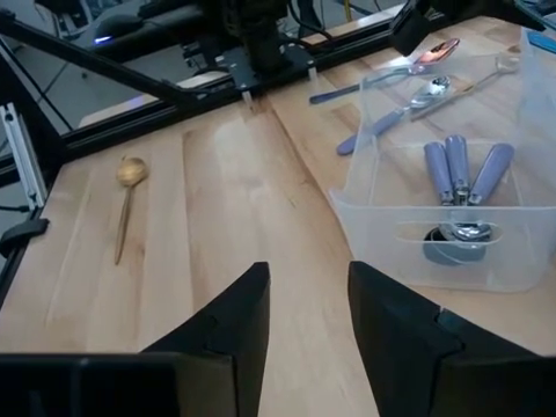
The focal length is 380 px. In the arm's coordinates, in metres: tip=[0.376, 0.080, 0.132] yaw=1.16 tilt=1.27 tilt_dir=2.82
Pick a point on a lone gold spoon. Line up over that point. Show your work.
Lone gold spoon: at (129, 174)
Spot straight below the gripper: below the image
Offset right in the image ≈ -0.239 m
Offset up in the image ≈ 0.320 m
Image right, in the arm's axes = (cos(yaw), sin(yaw)) = (cos(1.16), sin(1.16)) = (0.399, 0.917)
Image up, in the arm's axes = (-sin(yaw), cos(yaw)) = (-0.917, 0.399)
Move = offset right × image right + offset up × image up = -0.239 × (0.399, 0.917) + 0.320 × (-0.917, 0.399) = (-0.389, -0.091) m
Goal = tip + move = (0.376, 0.080) + (-0.389, -0.091) = (-0.013, -0.011) m
Length of the move = √((-0.389)² + (-0.091)²) = 0.400 m
Lined up already (within 0.02 m)? 0.400 ≥ 0.02, so no
